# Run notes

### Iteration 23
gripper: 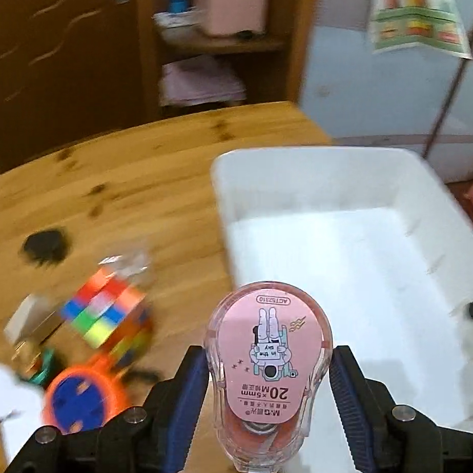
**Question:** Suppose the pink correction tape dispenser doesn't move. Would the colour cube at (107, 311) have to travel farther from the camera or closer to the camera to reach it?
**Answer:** Closer

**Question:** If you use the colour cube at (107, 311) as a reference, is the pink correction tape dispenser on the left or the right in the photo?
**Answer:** Right


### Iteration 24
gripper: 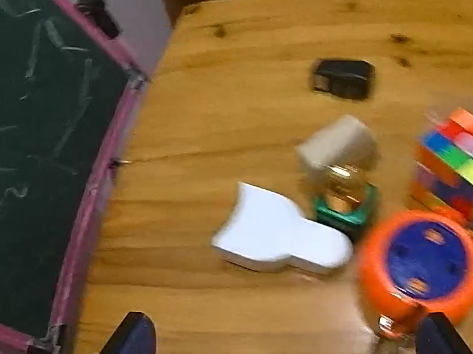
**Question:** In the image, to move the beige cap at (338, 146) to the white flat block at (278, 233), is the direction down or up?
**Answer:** Down

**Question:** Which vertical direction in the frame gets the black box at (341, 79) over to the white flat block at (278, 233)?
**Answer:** Down


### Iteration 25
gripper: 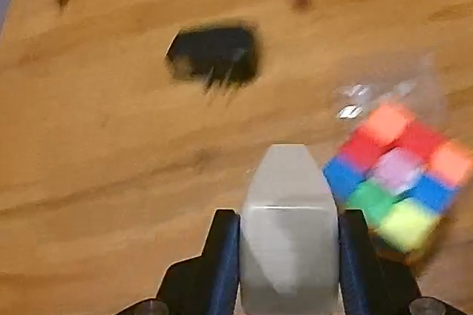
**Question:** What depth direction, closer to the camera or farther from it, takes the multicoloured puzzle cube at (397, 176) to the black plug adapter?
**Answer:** Farther

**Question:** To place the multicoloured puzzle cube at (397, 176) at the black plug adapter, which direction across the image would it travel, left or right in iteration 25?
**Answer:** Left

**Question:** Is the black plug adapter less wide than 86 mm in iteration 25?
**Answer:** Yes

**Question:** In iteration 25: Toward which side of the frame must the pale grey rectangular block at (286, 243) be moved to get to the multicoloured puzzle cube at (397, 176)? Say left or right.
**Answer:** Right

